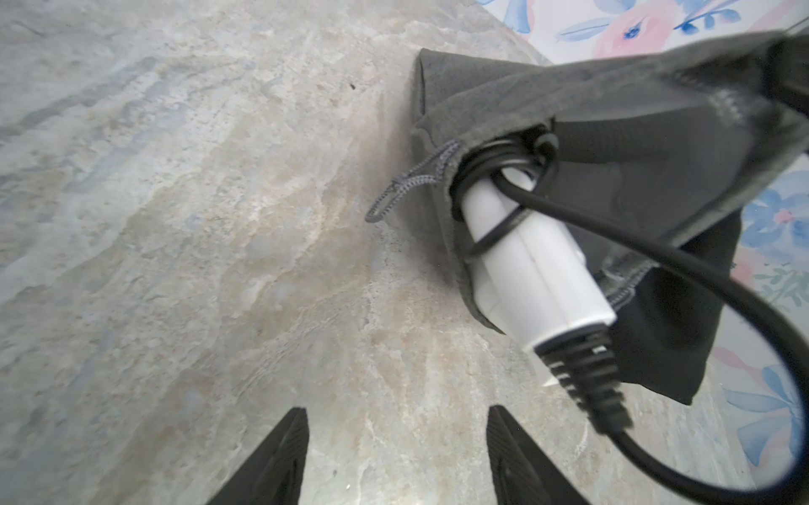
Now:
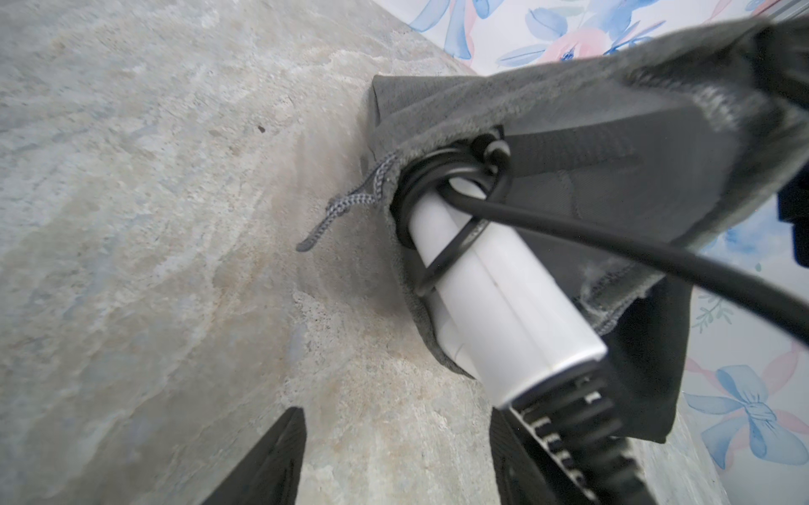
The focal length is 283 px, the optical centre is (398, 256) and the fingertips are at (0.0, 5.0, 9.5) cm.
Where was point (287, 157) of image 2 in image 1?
[371, 111]
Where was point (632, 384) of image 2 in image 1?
[662, 335]
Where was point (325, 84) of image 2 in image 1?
[400, 51]
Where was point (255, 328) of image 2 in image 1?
[349, 240]
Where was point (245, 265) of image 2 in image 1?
[342, 192]
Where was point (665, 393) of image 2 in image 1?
[694, 344]
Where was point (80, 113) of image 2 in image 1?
[236, 64]
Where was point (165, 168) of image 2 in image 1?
[289, 111]
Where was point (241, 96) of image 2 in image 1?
[338, 58]
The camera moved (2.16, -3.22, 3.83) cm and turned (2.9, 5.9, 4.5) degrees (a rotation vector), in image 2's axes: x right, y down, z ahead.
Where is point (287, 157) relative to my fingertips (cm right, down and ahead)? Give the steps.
Same point in image 1: (371, 111)
Lens distortion: small
Corrected for the turn = (371, 111) rotated by (-2.9, -5.9, -4.5) degrees = (331, 130)
Parallax in x = 331 − 287 = 44 px
Pixels from centre = 331 − 398 = -67 px
Depth = (focal length × move right − pixels from centre × move ahead) ÷ parallax = (283 × 2.16 − (-67) × 3.83) ÷ 44 = (611.28 − (-256.61)) ÷ 44 = 867.89 ÷ 44 = 19.7 cm
Right of the camera ≈ -7.8 cm
Down from the camera ≈ -6.5 cm
Offset = (right, down, depth) − fingertips = (-7.8, -6.5, 19.7) − (0.0, 5.0, 9.5) = (-7.8, -11.5, 10.2) cm
If I closed now, would that point be between the fingertips? no
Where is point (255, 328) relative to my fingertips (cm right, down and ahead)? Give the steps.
Same point in image 1: (349, 240)
Lens distortion: small, but non-square pixels can throw off triangulation
Estimated depth ≈ 14.5 cm
Right of the camera ≈ -7.3 cm
Down from the camera ≈ 3.4 cm
Offset = (right, down, depth) − fingertips = (-7.3, 3.4, 14.5) − (0.0, 5.0, 9.5) = (-7.3, -1.6, 5.0) cm
If I closed now, would that point be between the fingertips? no
